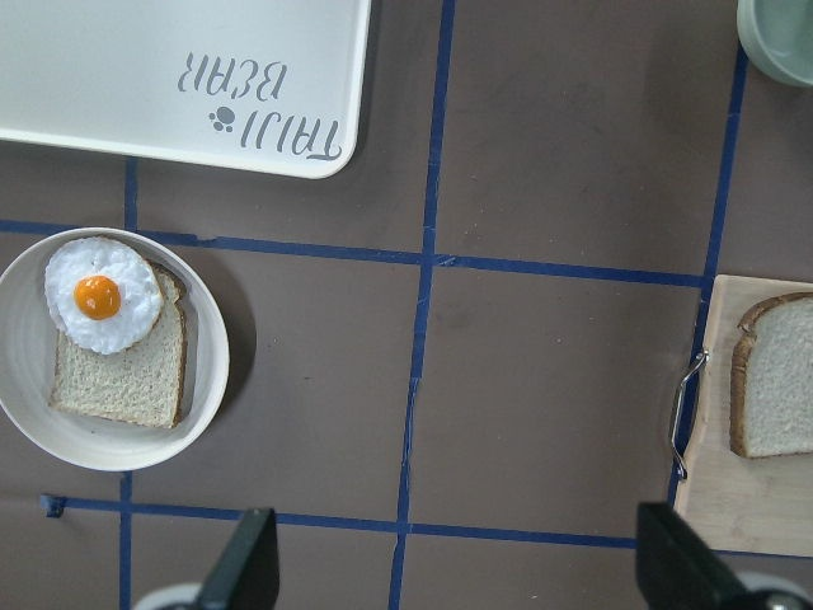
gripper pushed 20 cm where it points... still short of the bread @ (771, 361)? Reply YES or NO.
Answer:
YES
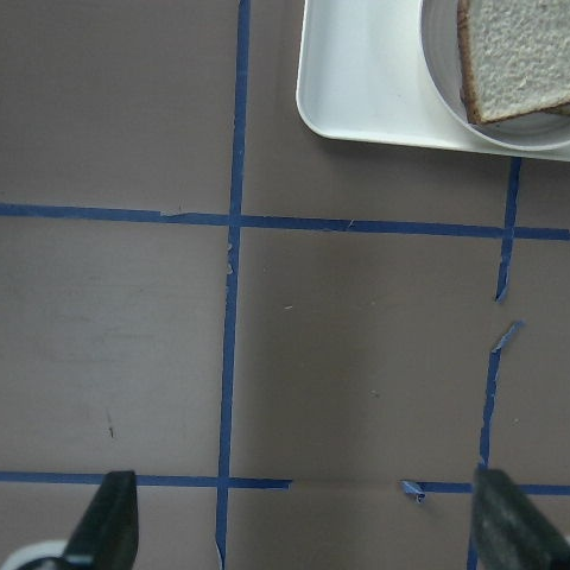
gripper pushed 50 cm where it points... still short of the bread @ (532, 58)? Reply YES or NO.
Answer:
NO
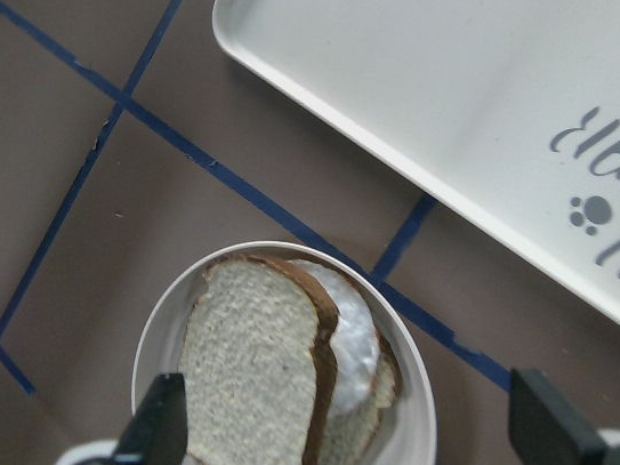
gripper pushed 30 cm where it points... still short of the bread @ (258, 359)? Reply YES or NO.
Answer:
NO
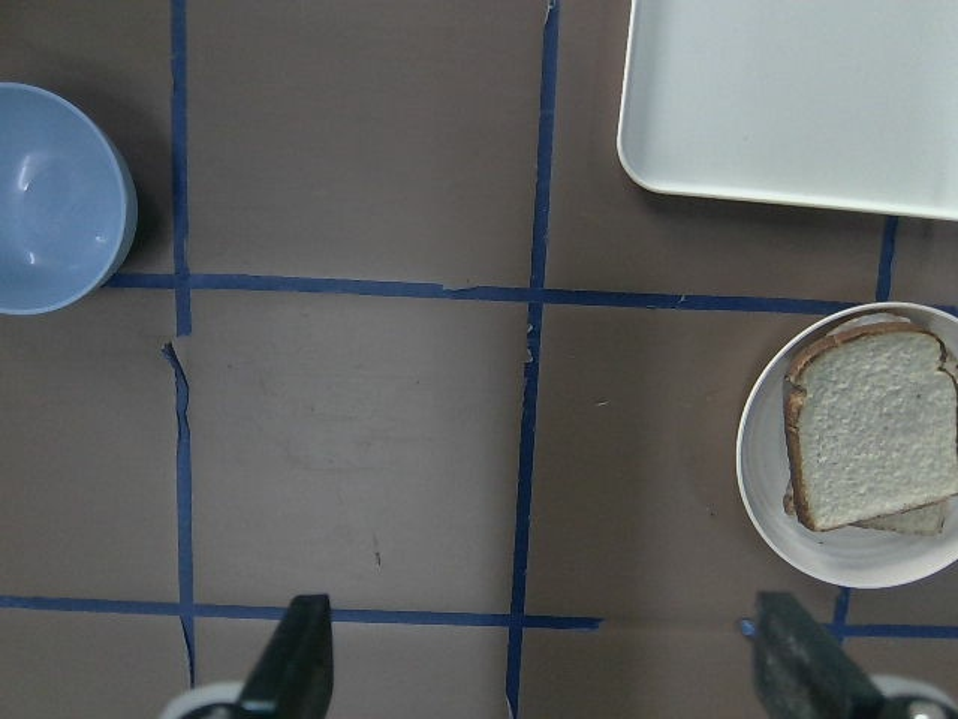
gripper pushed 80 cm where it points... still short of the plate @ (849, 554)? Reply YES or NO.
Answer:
NO
